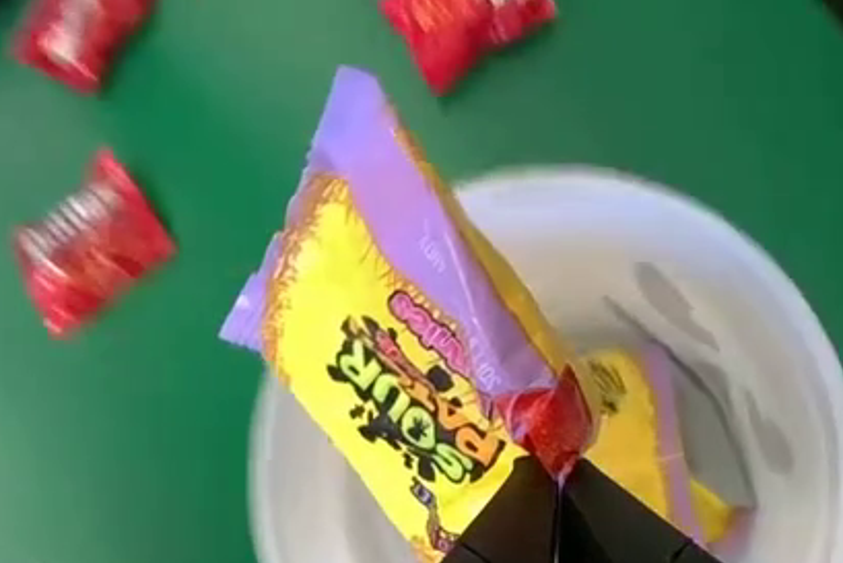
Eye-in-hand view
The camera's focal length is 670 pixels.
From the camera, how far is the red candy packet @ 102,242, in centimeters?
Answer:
35 cm or so.
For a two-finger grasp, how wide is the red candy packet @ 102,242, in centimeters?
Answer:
I'd say 8 cm.
